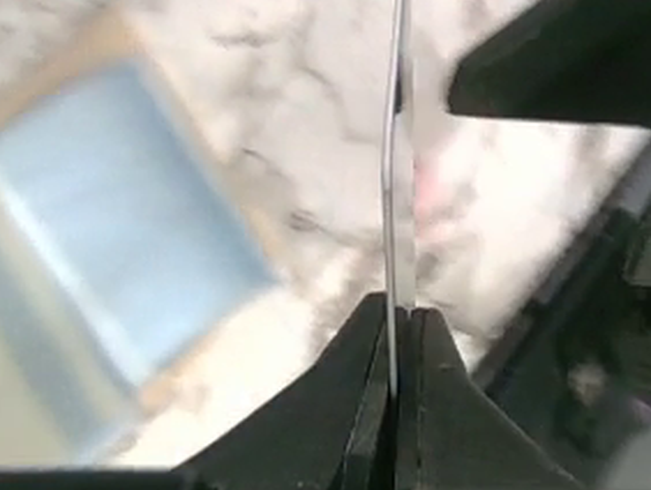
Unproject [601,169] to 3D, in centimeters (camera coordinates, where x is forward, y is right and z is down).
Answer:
(51.2, 16.1, -4.4)

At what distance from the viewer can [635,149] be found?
0.54 metres

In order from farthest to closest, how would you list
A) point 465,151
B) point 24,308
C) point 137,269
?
1. point 465,151
2. point 137,269
3. point 24,308

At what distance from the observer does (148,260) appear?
0.29 metres

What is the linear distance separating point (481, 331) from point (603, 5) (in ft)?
0.81

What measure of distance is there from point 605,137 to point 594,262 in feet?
0.25

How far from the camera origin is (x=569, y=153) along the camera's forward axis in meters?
0.48

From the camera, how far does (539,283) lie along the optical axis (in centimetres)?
47.3

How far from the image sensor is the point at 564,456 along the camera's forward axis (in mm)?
497

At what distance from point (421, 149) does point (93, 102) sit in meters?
0.16

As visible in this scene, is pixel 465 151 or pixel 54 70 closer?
pixel 54 70

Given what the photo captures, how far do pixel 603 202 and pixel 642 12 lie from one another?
12.31 inches

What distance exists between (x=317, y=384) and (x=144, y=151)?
195 millimetres

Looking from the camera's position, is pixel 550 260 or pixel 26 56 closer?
pixel 26 56

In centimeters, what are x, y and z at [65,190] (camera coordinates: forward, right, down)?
(26.6, -7.3, -1.6)

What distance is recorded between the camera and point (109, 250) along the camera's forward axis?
0.913 feet

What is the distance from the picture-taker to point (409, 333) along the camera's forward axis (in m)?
0.12

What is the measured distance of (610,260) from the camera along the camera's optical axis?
0.51 m

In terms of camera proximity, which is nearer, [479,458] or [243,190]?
[479,458]

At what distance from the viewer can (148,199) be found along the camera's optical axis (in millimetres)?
288

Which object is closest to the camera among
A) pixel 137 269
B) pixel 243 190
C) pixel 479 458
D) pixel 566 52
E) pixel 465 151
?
pixel 479 458

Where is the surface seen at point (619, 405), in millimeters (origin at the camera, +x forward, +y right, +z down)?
(537, 179, 98)

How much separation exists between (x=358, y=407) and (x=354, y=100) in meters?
0.27
